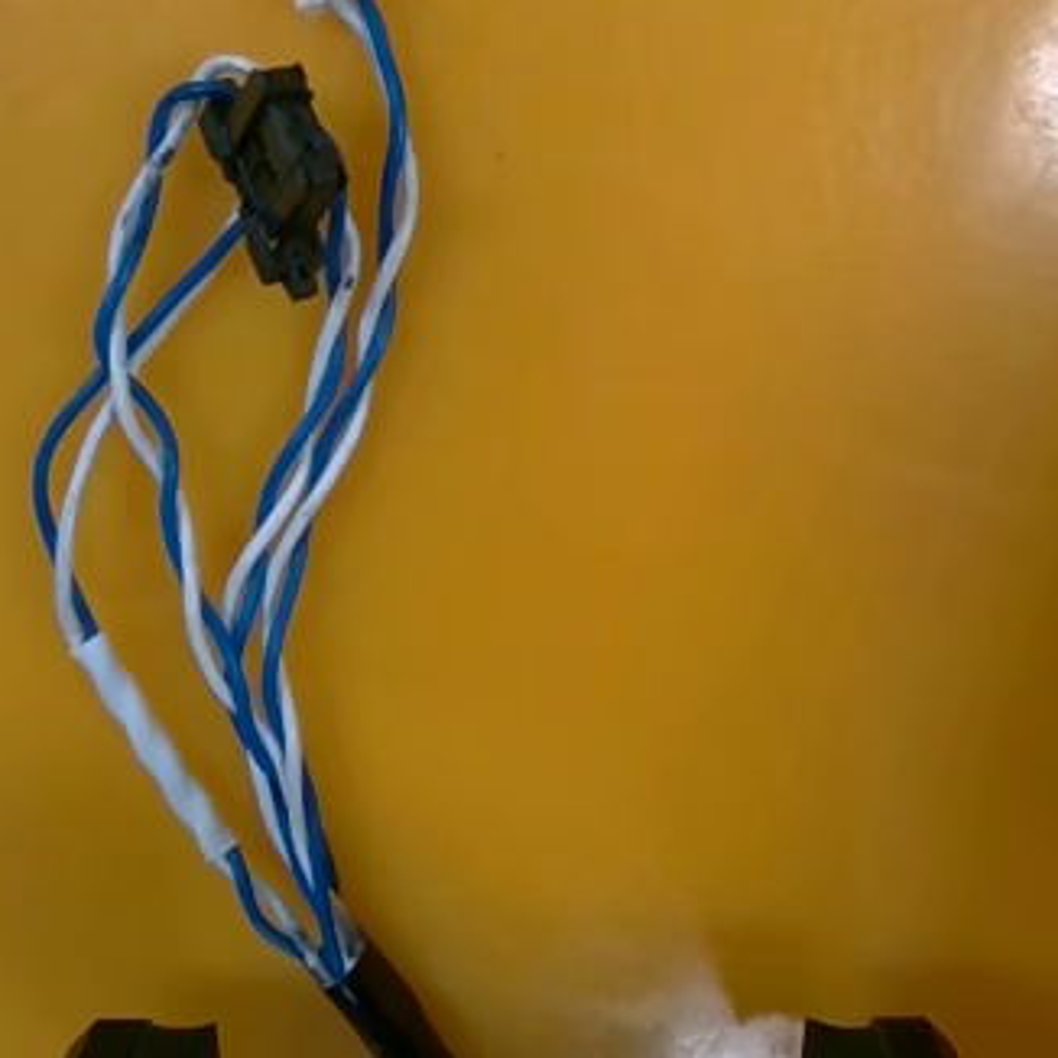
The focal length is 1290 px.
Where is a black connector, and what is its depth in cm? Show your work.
Pixel: (283, 173)
Opposite edges: (244, 78), (320, 268)
Apparent size = √((320 - 244)² + (268 - 78)²) = 205 px
Actual size ≈ 1.3 cm
Distance from the camera = focal length × actual size / apparent size = 1290 × 1.3 / 205 = 8.2 cm
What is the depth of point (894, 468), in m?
0.101
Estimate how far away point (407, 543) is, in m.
0.100
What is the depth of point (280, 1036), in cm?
11.0
